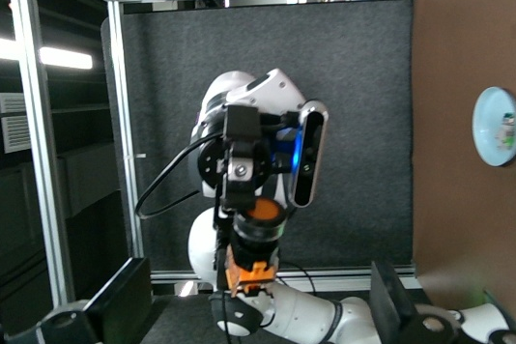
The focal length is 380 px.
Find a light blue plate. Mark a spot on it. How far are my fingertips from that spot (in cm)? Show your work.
Where the fingertips would meet: pixel (263, 268), depth: about 16.4 cm
Light blue plate: pixel (497, 137), depth: about 86.1 cm
Forward = object depth - fingertip depth = 86.1 - 16.4 = 69.7 cm
Right of the fingertips: about 49.5 cm
Down from the fingertips: about -4.7 cm
Distance = sqrt(forward^2 + right^2 + down^2) = sqrt(69.7^2 + 49.5^2 + (-4.7)^2) = 85.6 cm
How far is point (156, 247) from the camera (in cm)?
166.6
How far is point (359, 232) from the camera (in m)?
1.625
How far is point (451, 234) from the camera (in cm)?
117.7
